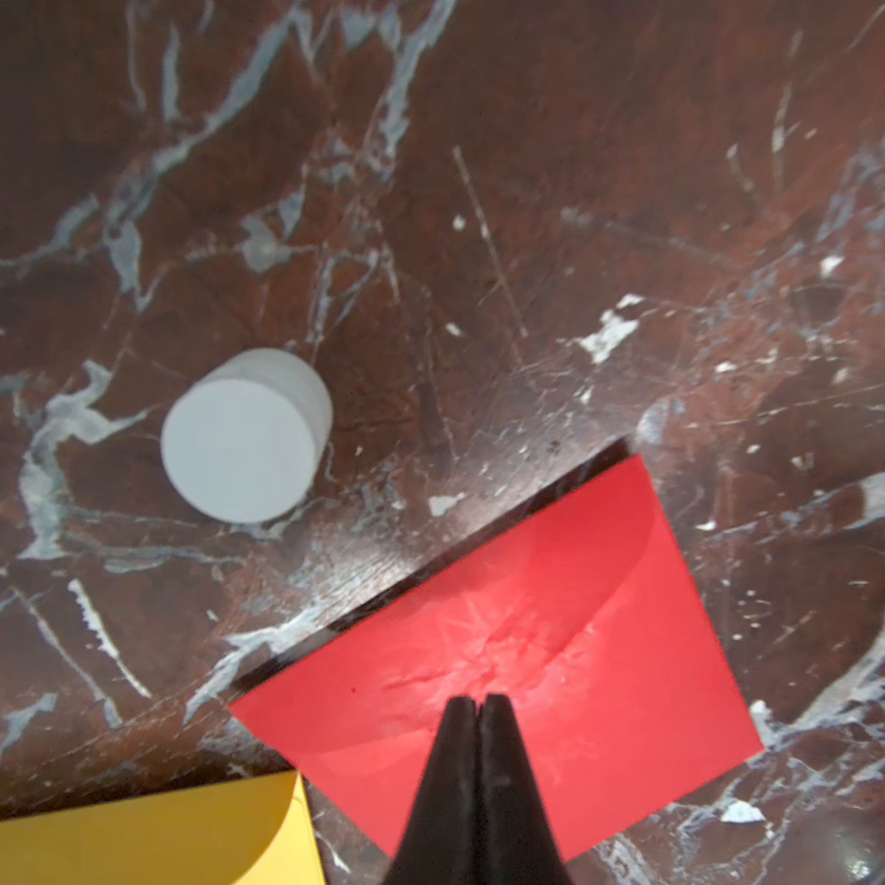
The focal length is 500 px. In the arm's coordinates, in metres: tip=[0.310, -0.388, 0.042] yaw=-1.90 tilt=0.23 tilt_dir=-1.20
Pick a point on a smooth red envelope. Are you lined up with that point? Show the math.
Smooth red envelope: at (563, 619)
Going straight down, the gripper lands at: (459, 628)
Offset right in the picture ≈ 0.026 m
Offset up in the picture ≈ 0.001 m
Picture right, in the arm's axes = (cos(yaw), sin(yaw)) = (cos(-1.90), sin(-1.90)) = (-0.323, -0.946)
Picture up, in the arm's axes = (-sin(yaw), cos(yaw)) = (0.946, -0.323)
Move = offset right × picture right + offset up × picture up = 0.026 × (-0.323, -0.946) + 0.001 × (0.946, -0.323) = (-0.007, -0.025) m
Goal = tip + move = (0.310, -0.388) + (-0.007, -0.025) = (0.303, -0.413) m
Length of the move = √((-0.007)² + (-0.025)²) = 0.026 m
Lined up (within 0.02 m)? 0.026 ≥ 0.02, so no
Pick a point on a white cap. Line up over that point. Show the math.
White cap: at (248, 425)
Going straight down, the gripper lands at: (459, 628)
Offset right in the picture ≈ -0.035 m
Offset up in the picture ≈ 0.056 m
Picture right, in the arm's axes = (cos(yaw), sin(yaw)) = (cos(-1.90), sin(-1.90)) = (-0.323, -0.946)
Picture up, in the arm's axes = (-sin(yaw), cos(yaw)) = (0.946, -0.323)
Move = offset right × picture right + offset up × picture up = -0.035 × (-0.323, -0.946) + 0.056 × (0.946, -0.323) = (0.064, 0.015) m
Goal = tip + move = (0.310, -0.388) + (0.064, 0.015) = (0.374, -0.373) m
Length of the move = √(0.064² + 0.015²) = 0.066 m
Lined up before the move (within 0.02 m)? 0.066 ≥ 0.02, so no
